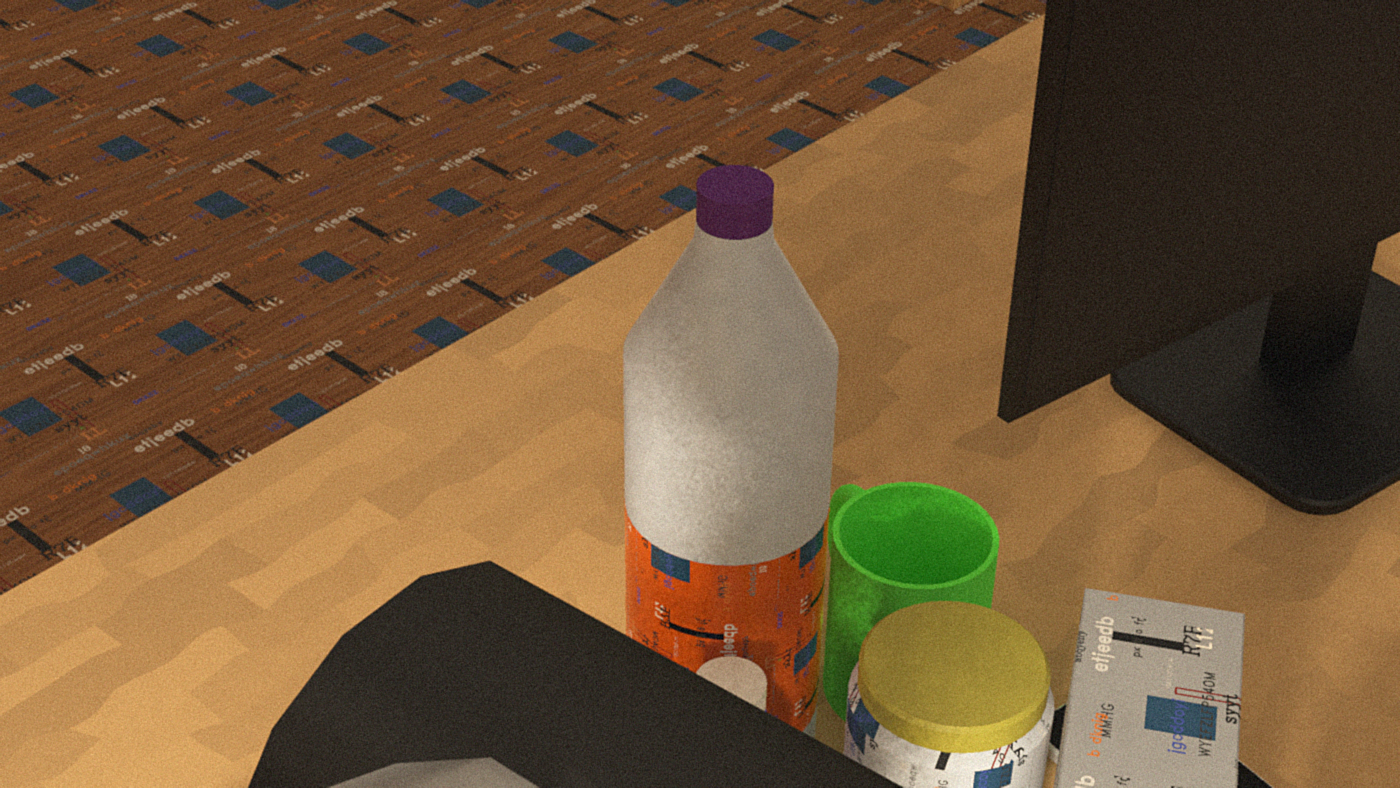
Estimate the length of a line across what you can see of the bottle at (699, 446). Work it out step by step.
True size ≈ 8.5 cm
Endpoints: (624, 442), (832, 454)
Size in pixels = √((832 - 624)² + (454 - 442)²) = 208 px
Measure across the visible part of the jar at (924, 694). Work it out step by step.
True size ≈ 8.5 cm
Endpoints: (848, 694), (1052, 694)
Size in pixels = 1052 - 848 = 204 px
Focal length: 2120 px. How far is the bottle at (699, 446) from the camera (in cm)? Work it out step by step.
Distance from the camera = focal length · true size / size in pixels = 2120 · 8.5 / 208 = 86.6 cm
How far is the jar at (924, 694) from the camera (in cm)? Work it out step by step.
Distance from the camera = focal length · true size / size in pixels = 2120 · 8.5 / 204 = 88.3 cm
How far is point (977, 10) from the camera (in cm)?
321.9
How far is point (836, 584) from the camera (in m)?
0.987
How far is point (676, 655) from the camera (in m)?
0.914
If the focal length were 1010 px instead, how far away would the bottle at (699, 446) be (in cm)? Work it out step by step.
Distance from the camera = focal length · true size / size in pixels = 1010 · 8.5 / 208 = 41.3 cm
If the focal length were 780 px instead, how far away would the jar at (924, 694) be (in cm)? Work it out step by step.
Distance from the camera = focal length · true size / size in pixels = 780 · 8.5 / 204 = 32.5 cm
